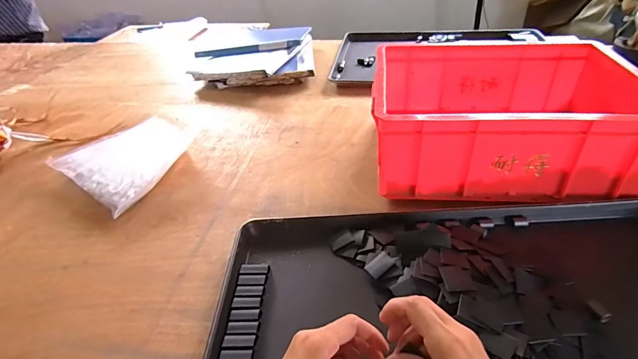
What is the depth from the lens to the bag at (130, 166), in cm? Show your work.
Edge pixels: (191, 130), (113, 218)
Real size across the line of sight ≈ 22.2 cm
Size in pixels = √((191 − 113)² + (218 − 130)²) = 118 px
Focal length ≈ 360 px
Distance = focal length × real size / size in pixels = 360 × 22.2 / 118 = 67.7 cm
